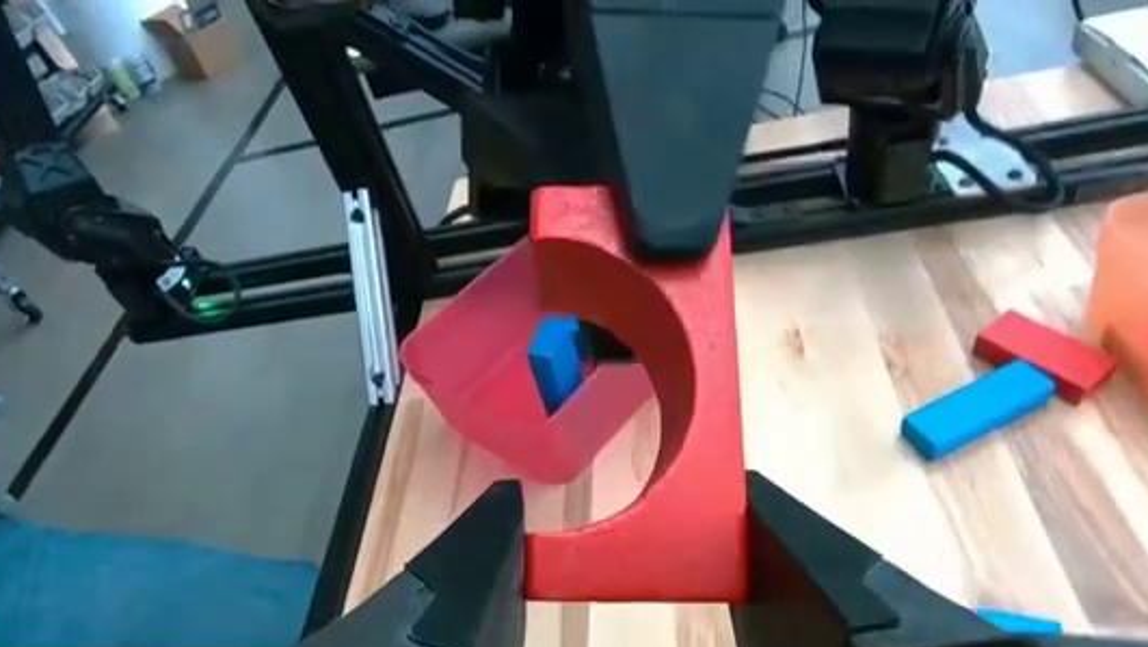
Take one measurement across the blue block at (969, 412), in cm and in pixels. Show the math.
Physical span ≈ 8.2 cm
Edge pixels: (909, 443), (1047, 374)
Span in pixels = sqrt((1047 - 909)^2 + (443 - 374)^2) = 154 px
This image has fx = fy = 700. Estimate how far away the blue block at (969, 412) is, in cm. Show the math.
Distance = focal length * physical span / span in pixels = 700 * 8.2 / 154 = 37.3 cm
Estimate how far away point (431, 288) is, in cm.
55.5
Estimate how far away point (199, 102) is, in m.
3.409
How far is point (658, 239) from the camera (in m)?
0.096
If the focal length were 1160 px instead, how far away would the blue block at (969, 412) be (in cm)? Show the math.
Distance = focal length * physical span / span in pixels = 1160 * 8.2 / 154 = 61.8 cm
